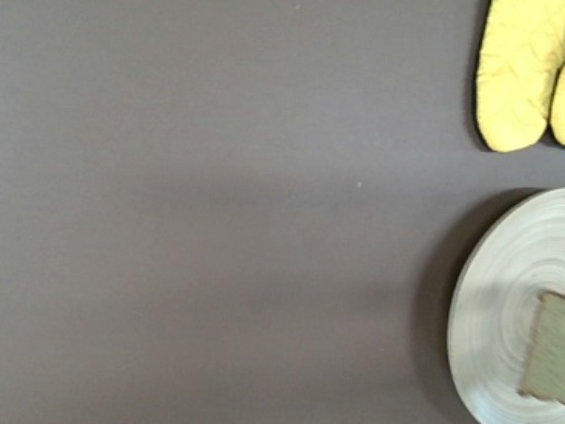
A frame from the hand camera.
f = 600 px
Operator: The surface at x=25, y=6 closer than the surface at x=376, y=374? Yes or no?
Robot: yes
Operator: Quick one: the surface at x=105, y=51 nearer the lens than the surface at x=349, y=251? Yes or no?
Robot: yes
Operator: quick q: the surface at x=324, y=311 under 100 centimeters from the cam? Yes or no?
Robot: yes
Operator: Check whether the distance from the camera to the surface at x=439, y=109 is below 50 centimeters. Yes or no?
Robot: no
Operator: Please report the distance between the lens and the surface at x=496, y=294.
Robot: 66.5 centimeters
